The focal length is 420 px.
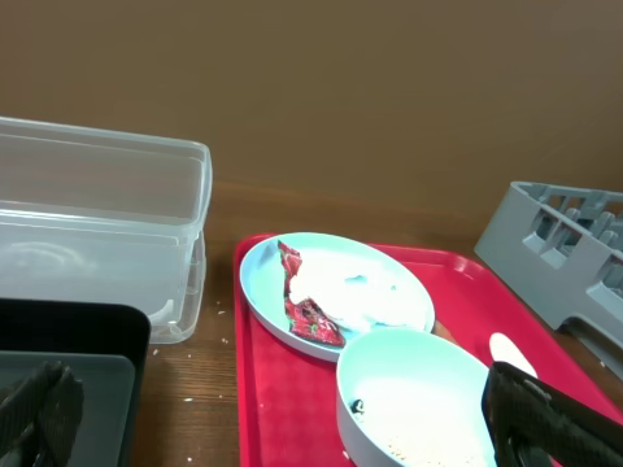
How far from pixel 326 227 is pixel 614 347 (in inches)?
12.49

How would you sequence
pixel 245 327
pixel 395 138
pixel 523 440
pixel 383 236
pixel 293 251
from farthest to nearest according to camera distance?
1. pixel 395 138
2. pixel 383 236
3. pixel 293 251
4. pixel 245 327
5. pixel 523 440

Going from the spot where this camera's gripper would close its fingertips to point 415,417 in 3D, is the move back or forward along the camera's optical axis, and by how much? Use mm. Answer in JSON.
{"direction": "forward", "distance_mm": 204}

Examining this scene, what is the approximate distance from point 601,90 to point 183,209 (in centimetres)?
61.8

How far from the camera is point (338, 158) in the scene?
2.045 feet

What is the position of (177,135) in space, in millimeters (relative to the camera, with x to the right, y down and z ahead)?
(-185, -135, 567)

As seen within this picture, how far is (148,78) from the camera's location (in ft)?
1.719

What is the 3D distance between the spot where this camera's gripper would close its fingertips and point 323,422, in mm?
217

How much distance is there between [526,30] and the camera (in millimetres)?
575

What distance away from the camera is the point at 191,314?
34.8 centimetres

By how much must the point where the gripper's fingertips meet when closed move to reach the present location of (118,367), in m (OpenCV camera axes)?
(-0.129, 0.061, 0.193)

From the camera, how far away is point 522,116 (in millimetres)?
638

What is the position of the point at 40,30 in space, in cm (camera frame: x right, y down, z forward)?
(-32.2, -24.2, 47.5)

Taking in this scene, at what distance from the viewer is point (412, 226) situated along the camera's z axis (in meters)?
0.605

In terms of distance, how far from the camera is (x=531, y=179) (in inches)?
27.42

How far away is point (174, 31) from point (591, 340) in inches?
22.45

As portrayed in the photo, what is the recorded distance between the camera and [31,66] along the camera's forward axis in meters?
0.492

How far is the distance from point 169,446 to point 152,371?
0.061 m

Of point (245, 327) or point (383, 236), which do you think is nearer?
point (245, 327)

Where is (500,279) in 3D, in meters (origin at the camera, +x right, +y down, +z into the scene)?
(0.227, 0.056, 0.524)

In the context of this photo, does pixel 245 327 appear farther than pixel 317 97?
No

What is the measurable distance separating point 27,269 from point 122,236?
0.093m

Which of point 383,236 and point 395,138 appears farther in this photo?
point 395,138

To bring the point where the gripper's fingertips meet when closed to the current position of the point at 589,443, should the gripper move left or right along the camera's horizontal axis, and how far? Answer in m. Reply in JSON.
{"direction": "right", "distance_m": 0.050}

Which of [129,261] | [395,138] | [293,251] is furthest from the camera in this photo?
[395,138]

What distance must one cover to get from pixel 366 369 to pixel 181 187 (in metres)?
0.267

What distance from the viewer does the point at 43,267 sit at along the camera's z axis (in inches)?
14.13
